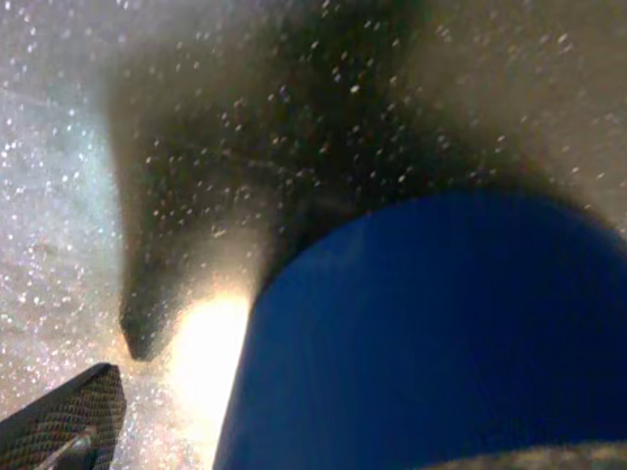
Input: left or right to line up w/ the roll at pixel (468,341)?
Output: Right.
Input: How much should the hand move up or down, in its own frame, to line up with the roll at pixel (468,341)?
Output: Up 40 mm.
